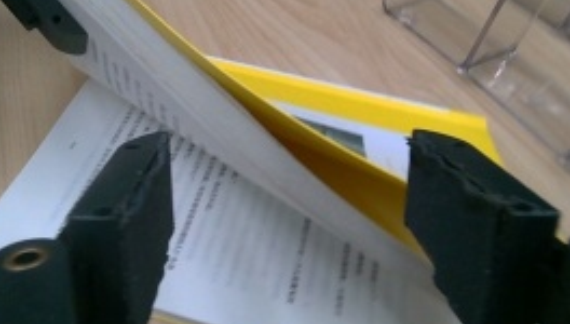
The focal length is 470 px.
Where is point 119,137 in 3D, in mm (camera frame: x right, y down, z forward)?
(-88, -13, 245)

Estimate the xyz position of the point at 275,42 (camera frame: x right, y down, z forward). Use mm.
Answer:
(-7, -79, 305)

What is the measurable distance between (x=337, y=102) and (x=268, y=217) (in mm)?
88

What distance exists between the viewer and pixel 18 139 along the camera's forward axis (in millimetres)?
237

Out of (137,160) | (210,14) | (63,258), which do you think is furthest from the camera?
(210,14)

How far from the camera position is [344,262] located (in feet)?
0.718

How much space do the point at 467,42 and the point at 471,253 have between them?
0.276 m

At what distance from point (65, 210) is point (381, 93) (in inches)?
7.36

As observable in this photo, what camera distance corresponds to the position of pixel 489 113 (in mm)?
287

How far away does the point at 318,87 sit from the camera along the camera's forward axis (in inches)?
11.16

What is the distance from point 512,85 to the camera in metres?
0.302

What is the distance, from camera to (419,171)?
0.098m

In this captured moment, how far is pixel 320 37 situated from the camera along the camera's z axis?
12.27 inches

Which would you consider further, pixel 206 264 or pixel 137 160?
pixel 206 264

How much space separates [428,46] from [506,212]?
0.874ft

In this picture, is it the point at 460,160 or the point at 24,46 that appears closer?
the point at 460,160

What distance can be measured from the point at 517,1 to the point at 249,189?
18.1 cm

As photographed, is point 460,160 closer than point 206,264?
Yes

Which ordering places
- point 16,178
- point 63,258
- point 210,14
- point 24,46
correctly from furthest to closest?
point 210,14 > point 24,46 > point 16,178 > point 63,258

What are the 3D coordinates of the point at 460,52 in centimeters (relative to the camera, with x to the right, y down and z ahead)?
(11.6, -7.3, 31.5)

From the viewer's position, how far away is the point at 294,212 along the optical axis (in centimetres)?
23.1

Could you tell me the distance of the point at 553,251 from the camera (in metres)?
0.075

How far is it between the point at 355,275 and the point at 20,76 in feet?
0.711
